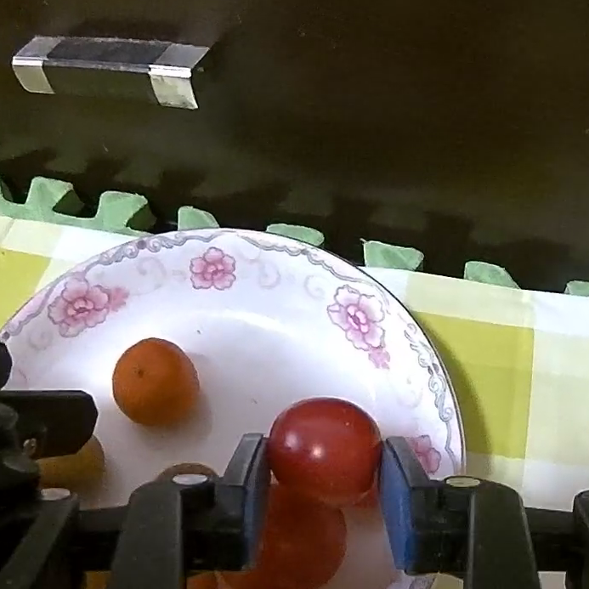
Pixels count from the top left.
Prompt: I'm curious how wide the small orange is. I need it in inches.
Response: The breadth of the small orange is about 1.3 inches.

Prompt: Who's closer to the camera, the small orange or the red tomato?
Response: Of the small orange and the red tomato, nearest the camera position is the red tomato.

